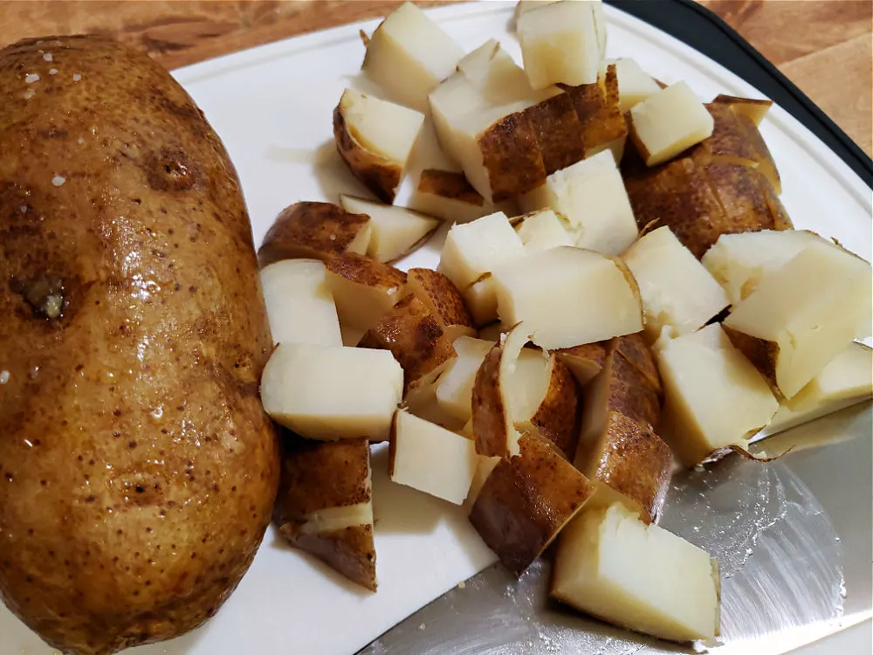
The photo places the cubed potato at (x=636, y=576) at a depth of 20.9 cm.
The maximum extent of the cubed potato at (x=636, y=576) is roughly 3.4 cm.
